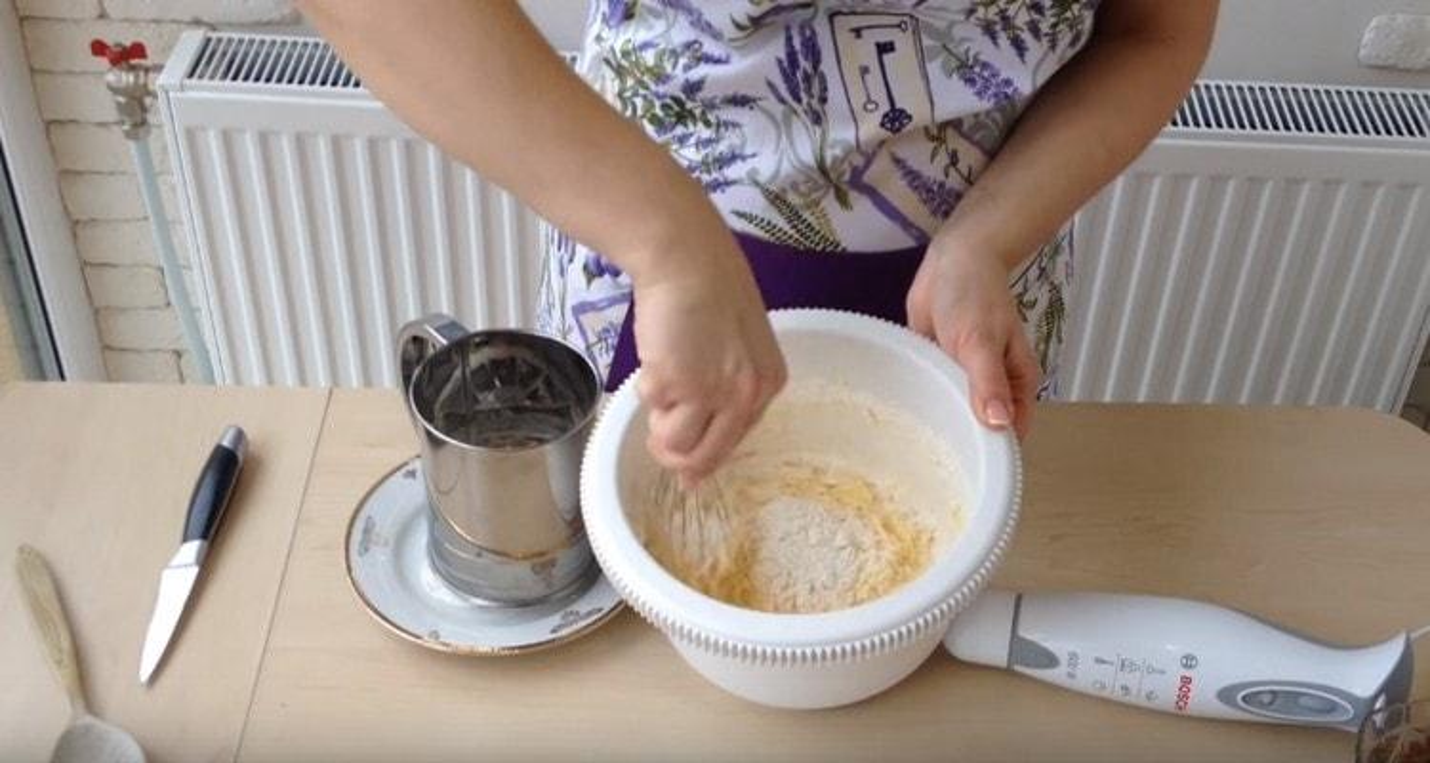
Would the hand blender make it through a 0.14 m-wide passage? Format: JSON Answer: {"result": true}
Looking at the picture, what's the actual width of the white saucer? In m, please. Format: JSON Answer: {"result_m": 0.14}
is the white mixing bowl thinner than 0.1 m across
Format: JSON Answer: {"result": false}
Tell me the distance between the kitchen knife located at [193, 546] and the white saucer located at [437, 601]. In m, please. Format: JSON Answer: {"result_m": 0.14}
